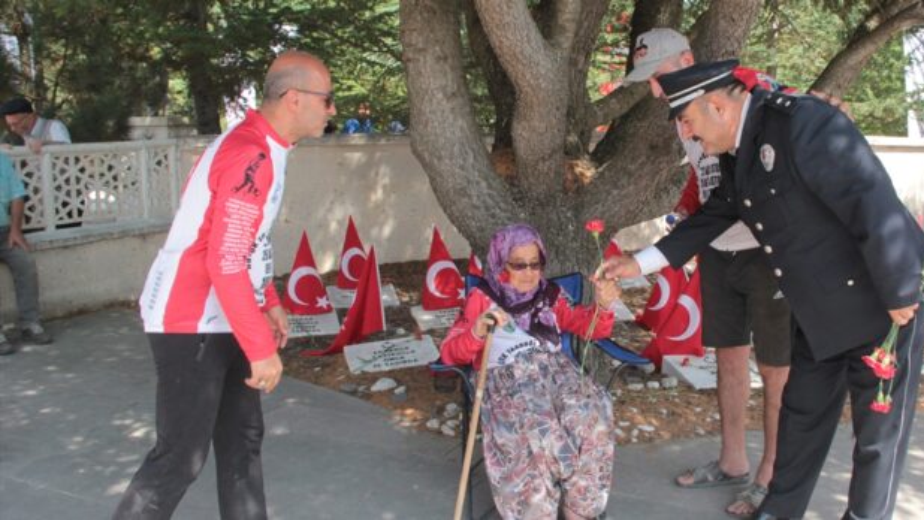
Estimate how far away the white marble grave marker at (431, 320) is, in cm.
730.5
